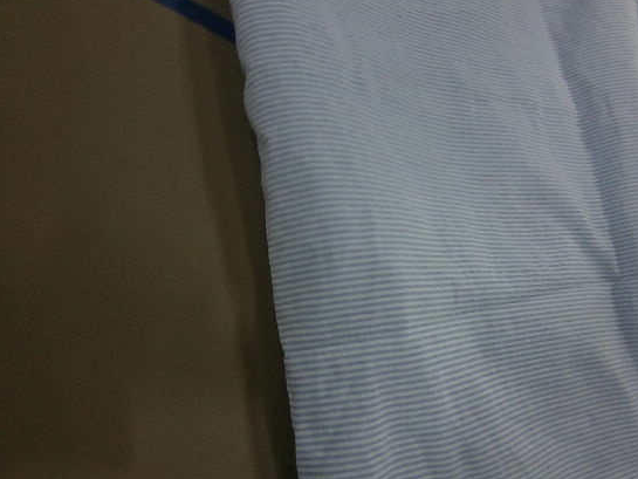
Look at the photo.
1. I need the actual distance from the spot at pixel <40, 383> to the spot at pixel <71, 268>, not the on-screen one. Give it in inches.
Just about 1.5 inches.
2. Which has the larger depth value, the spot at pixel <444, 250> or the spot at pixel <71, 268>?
The spot at pixel <444, 250> is the farther one.
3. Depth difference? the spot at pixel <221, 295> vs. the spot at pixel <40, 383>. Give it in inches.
It's 1.4 inches farther away.
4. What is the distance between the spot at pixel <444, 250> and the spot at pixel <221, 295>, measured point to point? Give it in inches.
That's roughly 3.8 inches.
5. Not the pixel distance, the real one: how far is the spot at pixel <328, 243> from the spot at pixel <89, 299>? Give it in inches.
approx 3.4 inches
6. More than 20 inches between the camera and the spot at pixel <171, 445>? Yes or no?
no
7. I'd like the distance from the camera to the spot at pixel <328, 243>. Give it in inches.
About 8.1 inches.
